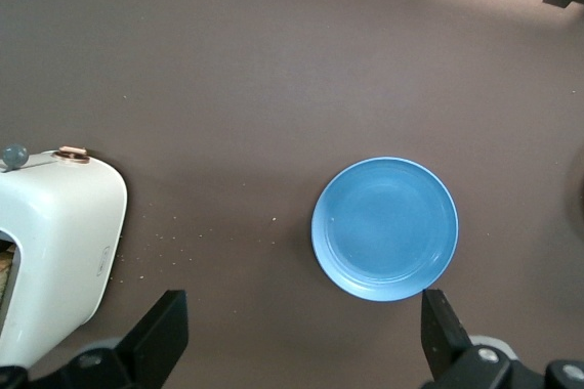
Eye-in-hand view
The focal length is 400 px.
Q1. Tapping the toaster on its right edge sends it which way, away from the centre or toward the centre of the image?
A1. away from the centre

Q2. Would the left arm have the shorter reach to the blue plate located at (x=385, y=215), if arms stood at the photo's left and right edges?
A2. no

